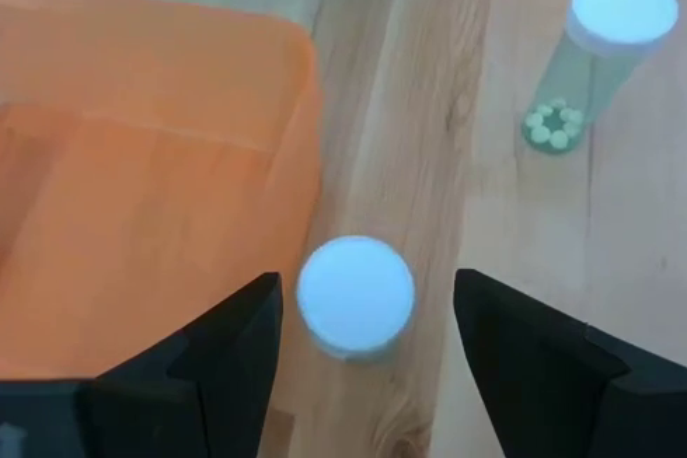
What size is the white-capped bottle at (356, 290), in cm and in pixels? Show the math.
True span ≈ 2.7 cm
Edge pixels: (356, 236), (356, 359)
Span in pixels = 359 - 236 = 123 px
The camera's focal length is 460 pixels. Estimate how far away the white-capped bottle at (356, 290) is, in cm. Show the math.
Distance from the camera = focal length · true span / span in pixels = 460 · 2.7 / 123 = 10.1 cm
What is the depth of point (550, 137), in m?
0.172
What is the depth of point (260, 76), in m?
0.152
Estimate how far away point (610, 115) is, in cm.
17.8
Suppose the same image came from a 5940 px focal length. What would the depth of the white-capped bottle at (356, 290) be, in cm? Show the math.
Distance from the camera = focal length · true span / span in pixels = 5940 · 2.7 / 123 = 130.4 cm
